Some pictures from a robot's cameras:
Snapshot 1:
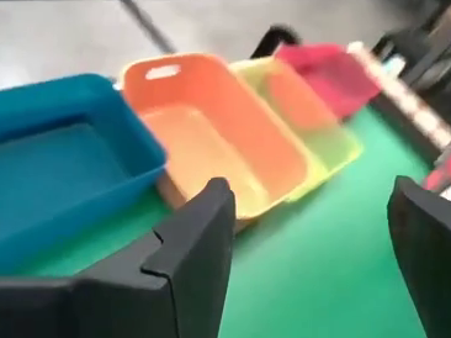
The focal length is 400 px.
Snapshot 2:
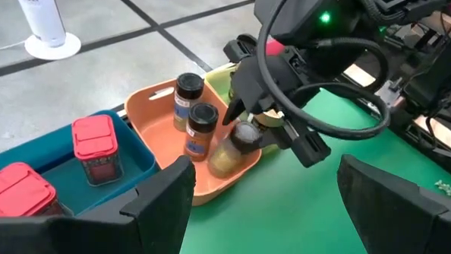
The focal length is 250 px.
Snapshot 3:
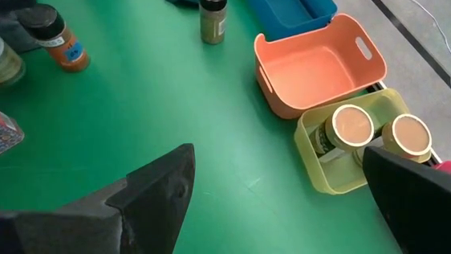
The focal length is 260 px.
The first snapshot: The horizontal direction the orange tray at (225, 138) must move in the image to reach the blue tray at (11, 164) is left.
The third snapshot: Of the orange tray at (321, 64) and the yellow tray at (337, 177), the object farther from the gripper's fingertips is the orange tray.
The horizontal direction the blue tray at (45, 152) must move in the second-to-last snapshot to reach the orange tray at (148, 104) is right.
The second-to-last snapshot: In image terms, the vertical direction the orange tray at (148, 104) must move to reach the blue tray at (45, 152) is down.
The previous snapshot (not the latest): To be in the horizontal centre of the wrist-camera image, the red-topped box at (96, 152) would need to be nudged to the right.
